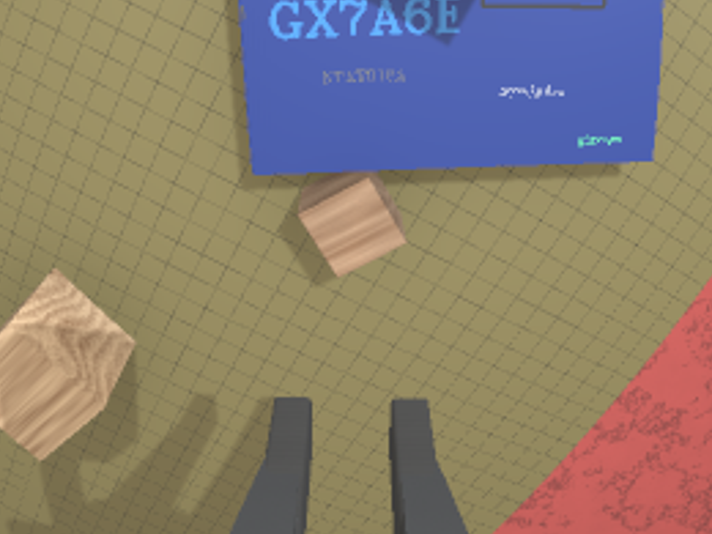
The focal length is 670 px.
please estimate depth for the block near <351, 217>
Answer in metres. 0.242 m
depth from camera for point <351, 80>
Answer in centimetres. 22.7 cm
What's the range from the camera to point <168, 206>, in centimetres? 27.0 cm
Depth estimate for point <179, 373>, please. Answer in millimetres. 308 mm
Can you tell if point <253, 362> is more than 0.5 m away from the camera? No
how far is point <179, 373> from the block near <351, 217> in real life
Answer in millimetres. 126 mm
